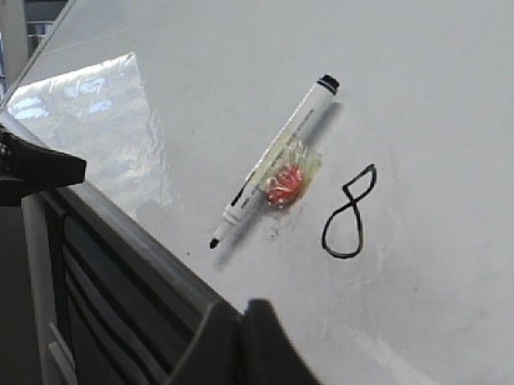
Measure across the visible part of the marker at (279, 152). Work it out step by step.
True size ≈ 14.6 cm
Edges: (210, 248), (333, 79)
Size in the image = sqrt((333 - 210)^2 + (248 - 79)^2) = 209 px
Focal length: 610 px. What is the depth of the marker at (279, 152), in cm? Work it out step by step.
Depth = focal length * true size / size in the image = 610 * 14.6 / 209 = 42.6 cm
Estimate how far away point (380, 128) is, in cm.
38.1
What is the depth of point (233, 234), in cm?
43.1
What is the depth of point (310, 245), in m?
0.376
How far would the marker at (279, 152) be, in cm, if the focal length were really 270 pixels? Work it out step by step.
Depth = focal length * true size / size in the image = 270 * 14.6 / 209 = 18.9 cm
